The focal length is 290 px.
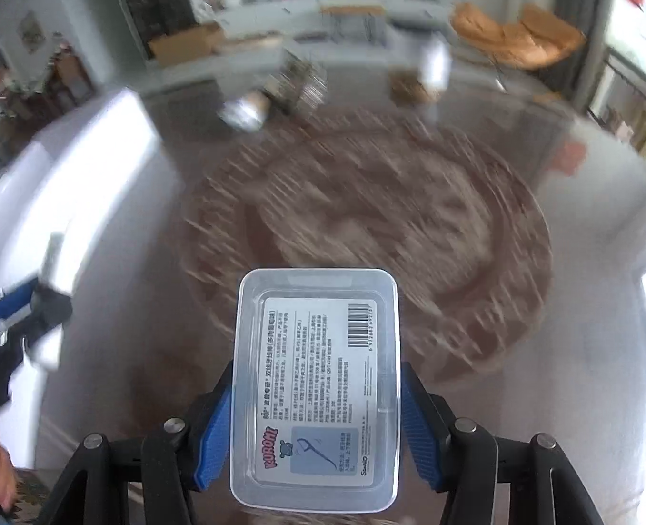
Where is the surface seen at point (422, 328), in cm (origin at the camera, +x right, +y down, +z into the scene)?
(7.3, 4.7, 20.3)

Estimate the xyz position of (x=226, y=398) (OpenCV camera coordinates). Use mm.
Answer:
(-32, 44, 87)

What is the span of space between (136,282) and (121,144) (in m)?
0.256

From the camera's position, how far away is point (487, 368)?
0.181m

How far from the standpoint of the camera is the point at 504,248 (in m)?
0.233

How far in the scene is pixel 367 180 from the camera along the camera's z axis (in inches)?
11.23

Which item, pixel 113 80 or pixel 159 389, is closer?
pixel 159 389

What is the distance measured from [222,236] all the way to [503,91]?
1.842ft

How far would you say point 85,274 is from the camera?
261mm

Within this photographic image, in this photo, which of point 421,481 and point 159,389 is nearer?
point 421,481

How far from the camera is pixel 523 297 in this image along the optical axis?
20.7 centimetres

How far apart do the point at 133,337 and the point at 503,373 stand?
1.009 ft

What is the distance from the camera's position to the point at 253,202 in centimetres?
28.2

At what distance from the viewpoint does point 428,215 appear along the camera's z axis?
0.257 meters

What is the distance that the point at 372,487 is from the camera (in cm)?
7.6

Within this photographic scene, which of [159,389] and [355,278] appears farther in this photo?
[159,389]

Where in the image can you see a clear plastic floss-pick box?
(318, 383)

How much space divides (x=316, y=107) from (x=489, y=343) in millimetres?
360
